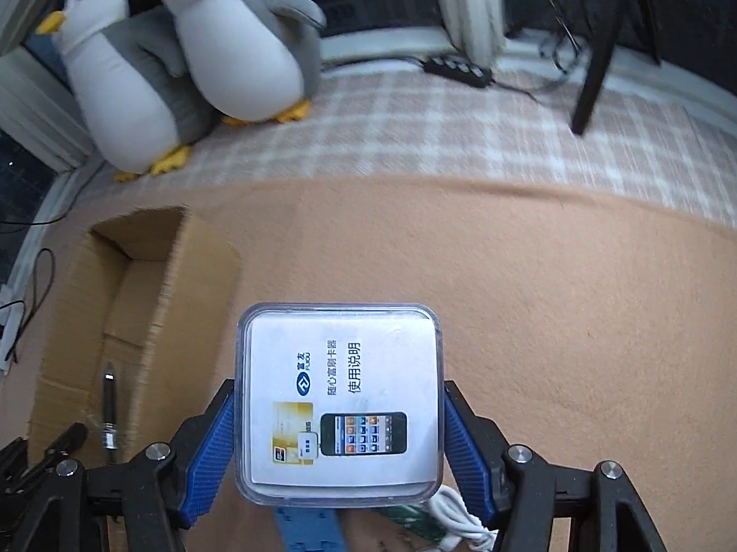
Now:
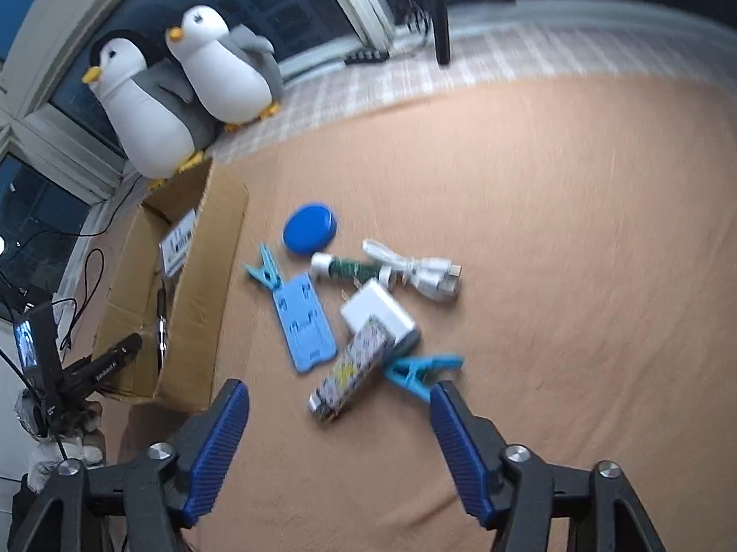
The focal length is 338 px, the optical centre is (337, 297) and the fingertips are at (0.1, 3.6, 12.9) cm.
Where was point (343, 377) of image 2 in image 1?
out of view
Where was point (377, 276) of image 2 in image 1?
[439, 542]
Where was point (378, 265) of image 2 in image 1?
[445, 529]
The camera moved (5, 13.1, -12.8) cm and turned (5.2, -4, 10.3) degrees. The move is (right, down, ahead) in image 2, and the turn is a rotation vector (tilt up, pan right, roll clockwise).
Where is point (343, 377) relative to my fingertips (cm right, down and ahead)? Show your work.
In image 1: out of view, so can't triangulate
Depth ≈ 21.1 cm
Right of the camera = (x - centre x) × depth / focal length = (343 - 337) × 21.1 / 338 = 0.4 cm
Down from the camera = (y - centre y) × depth / focal length = (377 - 297) × 21.1 / 338 = 5.0 cm
Offset = (right, down, depth) - fingertips = (0.4, 5.0, 21.1) - (0.1, 3.6, 12.9) = (0.3, 1.4, 8.2) cm
Between the fingers? no
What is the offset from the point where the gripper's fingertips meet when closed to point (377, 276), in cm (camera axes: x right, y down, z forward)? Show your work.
In image 1: (439, 542)
Lens distortion: too large to triangulate
Depth ≈ 23.8 cm
Right of the camera = (x - centre x) × depth / focal length = (377 - 337) × 23.8 / 338 = 2.8 cm
Down from the camera = (y - centre y) × depth / focal length = (276 - 297) × 23.8 / 338 = -1.5 cm
Offset = (right, down, depth) - fingertips = (2.8, -1.5, 23.8) - (0.1, 3.6, 12.9) = (2.7, -5.1, 10.9) cm
Between the fingers? no
